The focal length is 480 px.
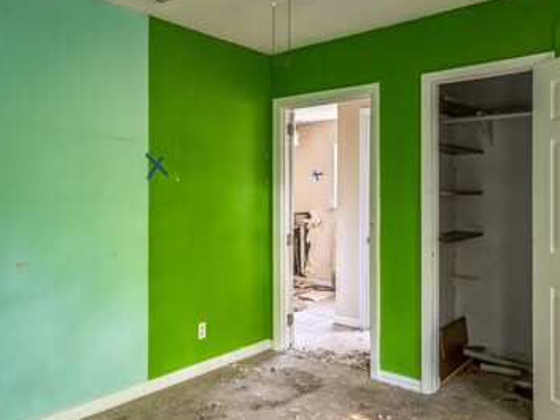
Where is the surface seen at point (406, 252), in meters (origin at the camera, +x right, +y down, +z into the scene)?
(0.86, 0.28, 3.43)

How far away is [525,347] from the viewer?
3985 millimetres

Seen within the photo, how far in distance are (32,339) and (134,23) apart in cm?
201

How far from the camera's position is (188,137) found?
3424 mm

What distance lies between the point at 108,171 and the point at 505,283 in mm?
3169

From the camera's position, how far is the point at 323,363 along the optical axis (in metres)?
3.90

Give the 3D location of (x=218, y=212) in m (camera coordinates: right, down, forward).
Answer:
(-0.48, 0.01, 3.70)

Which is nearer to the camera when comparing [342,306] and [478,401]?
[478,401]

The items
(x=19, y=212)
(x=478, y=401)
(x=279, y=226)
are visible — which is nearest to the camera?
(x=19, y=212)

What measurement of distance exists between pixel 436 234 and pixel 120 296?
6.93 ft

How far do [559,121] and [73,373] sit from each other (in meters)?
3.06

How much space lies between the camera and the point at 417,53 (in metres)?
3.28

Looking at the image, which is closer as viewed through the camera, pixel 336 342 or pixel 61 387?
pixel 61 387

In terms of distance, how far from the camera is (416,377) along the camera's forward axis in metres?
3.44

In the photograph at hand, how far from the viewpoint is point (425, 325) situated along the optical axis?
11.0 feet

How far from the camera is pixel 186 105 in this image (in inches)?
134

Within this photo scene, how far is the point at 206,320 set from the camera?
364 centimetres

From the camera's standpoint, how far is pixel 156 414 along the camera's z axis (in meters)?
2.96

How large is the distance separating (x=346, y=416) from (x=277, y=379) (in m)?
0.66

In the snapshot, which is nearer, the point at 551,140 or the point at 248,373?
the point at 551,140

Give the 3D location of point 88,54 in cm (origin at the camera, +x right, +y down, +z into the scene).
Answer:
(-116, -94, 276)

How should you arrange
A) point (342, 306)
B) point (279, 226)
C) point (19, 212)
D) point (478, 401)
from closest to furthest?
point (19, 212) → point (478, 401) → point (279, 226) → point (342, 306)

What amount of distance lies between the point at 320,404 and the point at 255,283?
118 centimetres
